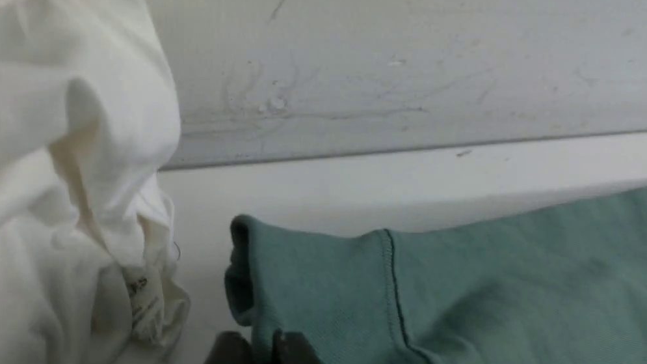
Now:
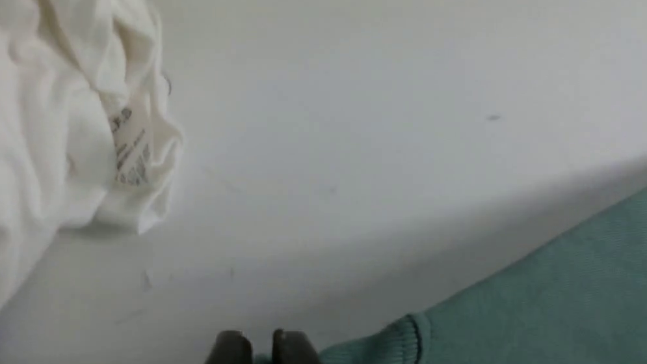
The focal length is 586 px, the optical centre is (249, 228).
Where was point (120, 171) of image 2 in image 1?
[135, 329]
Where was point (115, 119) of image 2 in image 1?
[132, 286]
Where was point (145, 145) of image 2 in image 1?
[157, 310]
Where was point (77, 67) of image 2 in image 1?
[105, 249]
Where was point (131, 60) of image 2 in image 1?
[148, 242]
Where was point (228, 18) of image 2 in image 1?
[232, 192]
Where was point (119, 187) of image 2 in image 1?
[134, 345]
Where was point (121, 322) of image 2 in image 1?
out of view
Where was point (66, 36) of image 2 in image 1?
[99, 227]
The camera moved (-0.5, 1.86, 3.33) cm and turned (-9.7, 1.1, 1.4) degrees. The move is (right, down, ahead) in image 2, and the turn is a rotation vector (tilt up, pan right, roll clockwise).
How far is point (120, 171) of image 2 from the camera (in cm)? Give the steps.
Same point in image 1: (135, 329)
Lens distortion: small
Corrected for the turn = (135, 329) rotated by (9.7, -1.1, -1.4) degrees = (126, 232)
Shift in y = 232 − 171 = 61 px
Pixels from centre = 232 − 228 = 4 px
Depth = (focal length × move down − pixels from centre × move ahead) ÷ shift = (586 × 1.86 − 4 × 3.33) ÷ 61 = (1089.96 − 13.32) ÷ 61 = 1076.64 ÷ 61 = 17.6 cm
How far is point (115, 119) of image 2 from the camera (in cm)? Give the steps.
Same point in image 1: (132, 286)
Lens distortion: small
Corrected for the turn = (132, 286) rotated by (9.7, -1.1, -1.4) degrees = (121, 190)
Shift in y = 190 − 119 = 71 px
Pixels from centre = 190 − 228 = -38 px
Depth = (focal length × move down − pixels from centre × move ahead) ÷ shift = (586 × 1.86 − (-38) × 3.33) ÷ 71 = (1089.96 − (-126.54)) ÷ 71 = 1216.5 ÷ 71 = 17.1 cm
